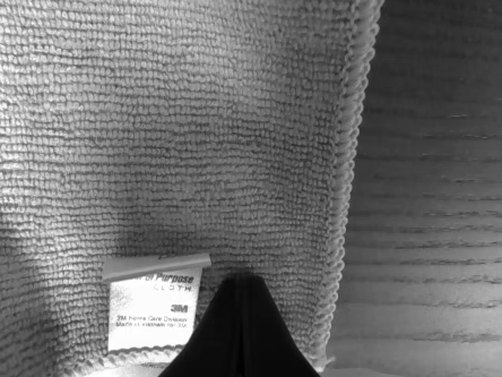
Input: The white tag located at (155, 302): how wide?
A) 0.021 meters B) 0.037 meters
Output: A
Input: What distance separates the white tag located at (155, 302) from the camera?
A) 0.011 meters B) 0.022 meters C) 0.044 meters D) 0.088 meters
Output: D
